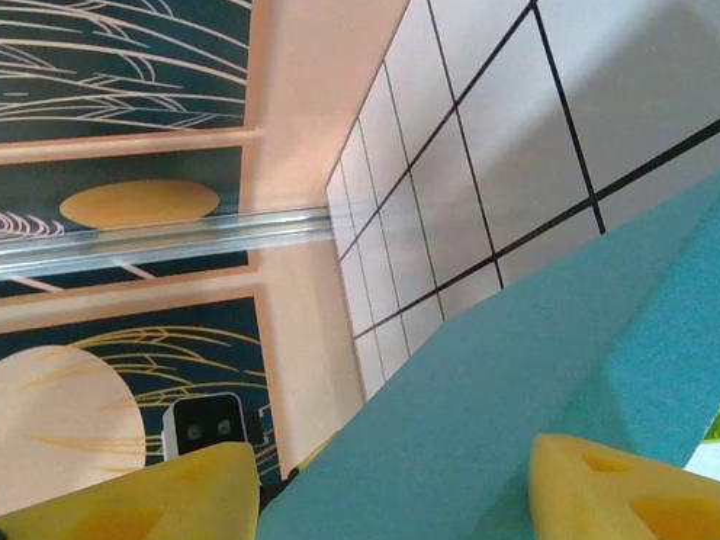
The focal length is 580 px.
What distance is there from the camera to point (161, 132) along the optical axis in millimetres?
533

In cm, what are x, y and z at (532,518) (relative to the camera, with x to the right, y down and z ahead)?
(2.9, 4.1, 9.5)

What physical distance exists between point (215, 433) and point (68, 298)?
517 mm

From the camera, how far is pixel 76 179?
59.7 cm

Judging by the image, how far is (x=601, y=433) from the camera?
0.337ft

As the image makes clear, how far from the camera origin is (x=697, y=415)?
10.8 cm

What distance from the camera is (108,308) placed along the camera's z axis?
2.522 feet

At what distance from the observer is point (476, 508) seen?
0.095m

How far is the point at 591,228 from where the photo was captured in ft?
0.821

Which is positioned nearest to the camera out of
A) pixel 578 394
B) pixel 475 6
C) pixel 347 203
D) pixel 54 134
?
pixel 578 394

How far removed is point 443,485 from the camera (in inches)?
4.58

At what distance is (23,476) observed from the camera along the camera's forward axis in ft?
2.325

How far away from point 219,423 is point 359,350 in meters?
0.373

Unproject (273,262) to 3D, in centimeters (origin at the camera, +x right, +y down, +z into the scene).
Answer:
(-12.3, -1.2, 82.8)

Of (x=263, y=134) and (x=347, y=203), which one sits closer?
(x=263, y=134)

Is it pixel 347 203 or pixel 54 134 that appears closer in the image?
pixel 54 134

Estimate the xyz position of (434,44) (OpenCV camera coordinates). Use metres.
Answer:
(0.050, -0.150, 0.376)

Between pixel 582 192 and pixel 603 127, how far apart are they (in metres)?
0.031

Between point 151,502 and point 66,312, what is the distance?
77.3 cm

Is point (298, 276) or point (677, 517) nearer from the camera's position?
point (677, 517)

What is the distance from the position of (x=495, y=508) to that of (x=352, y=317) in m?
0.628

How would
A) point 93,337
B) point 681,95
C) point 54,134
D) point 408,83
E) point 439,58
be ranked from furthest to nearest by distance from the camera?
point 93,337 → point 54,134 → point 408,83 → point 439,58 → point 681,95

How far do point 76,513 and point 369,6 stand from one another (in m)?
0.400
